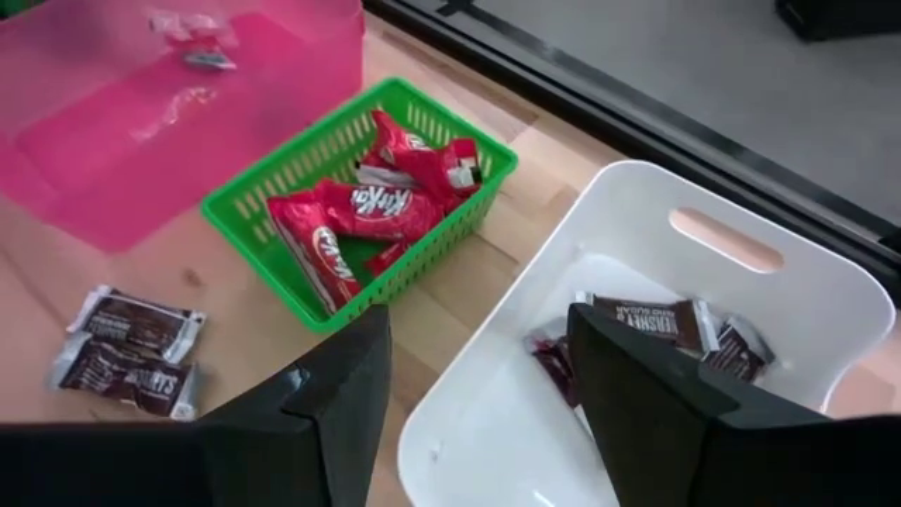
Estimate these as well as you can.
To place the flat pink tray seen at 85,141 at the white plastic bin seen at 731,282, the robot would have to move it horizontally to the right in the image.
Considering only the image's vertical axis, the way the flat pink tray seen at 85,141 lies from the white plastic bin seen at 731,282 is up.
